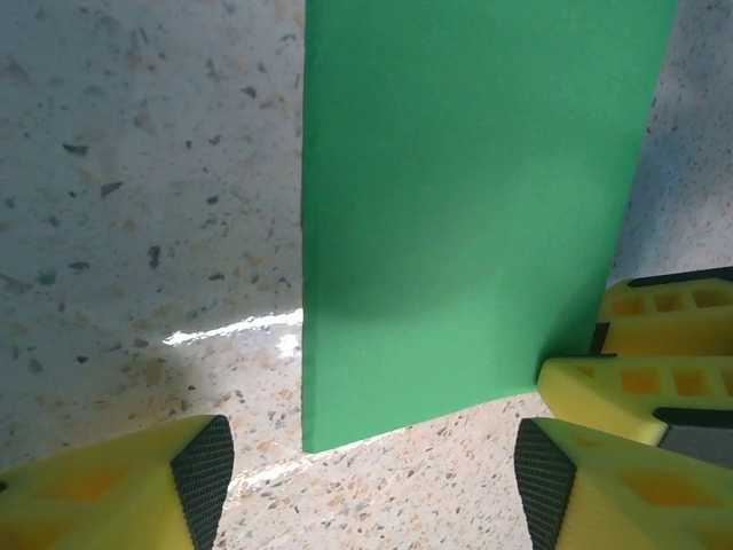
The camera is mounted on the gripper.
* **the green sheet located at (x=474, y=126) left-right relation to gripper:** Right.
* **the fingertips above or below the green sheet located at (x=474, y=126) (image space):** Below.
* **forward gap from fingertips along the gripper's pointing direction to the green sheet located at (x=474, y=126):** 0.048 metres.
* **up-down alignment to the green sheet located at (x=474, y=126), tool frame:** Up by 0.055 metres.
